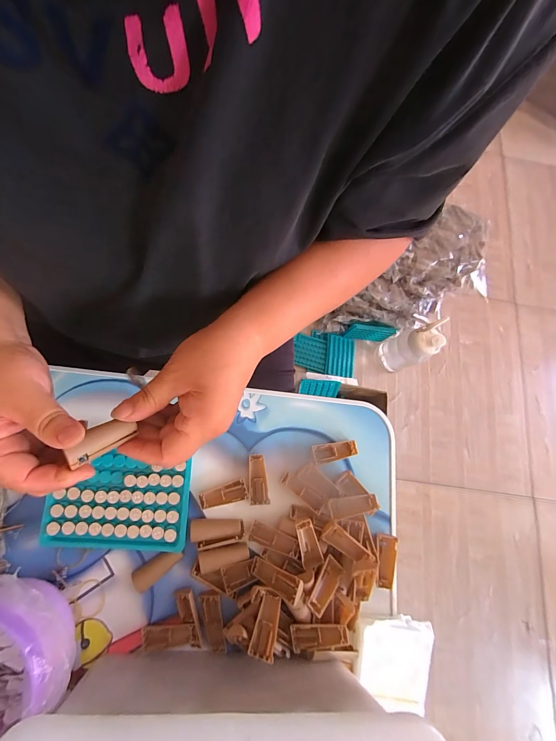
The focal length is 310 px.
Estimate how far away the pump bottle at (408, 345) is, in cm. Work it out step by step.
Edge pixels: (377, 349), (448, 320)
Actual span ≈ 20.4 cm
Apparent span = √((448 − 377)² + (349 − 320)²) = 77 px
Depth = focal length × actual span / apparent span = 310 × 20.4 / 77 = 82.1 cm
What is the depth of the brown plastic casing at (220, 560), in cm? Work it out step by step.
Edge pixels: (198, 563), (249, 551)
Actual span ≈ 5.1 cm
Apparent span = √((249 − 198)² + (563 − 551)²) = 52 px
Depth = focal length × actual span / apparent span = 310 × 5.1 / 52 = 30.4 cm
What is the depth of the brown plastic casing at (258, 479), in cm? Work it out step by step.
Edge pixels: (254, 454), (260, 505)
Actual span ≈ 5.3 cm
Apparent span = √((260 − 254)² + (505 − 454)²) = 51 px
Depth = focal length × actual span / apparent span = 310 × 5.3 / 51 = 32.2 cm
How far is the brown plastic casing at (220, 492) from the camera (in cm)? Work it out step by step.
Edge pixels: (199, 502), (247, 488)
Actual span ≈ 5.0 cm
Apparent span = √((247 − 199)² + (502 − 488)²) = 50 px
Depth = focal length × actual span / apparent span = 310 × 5.0 / 50 = 31.0 cm
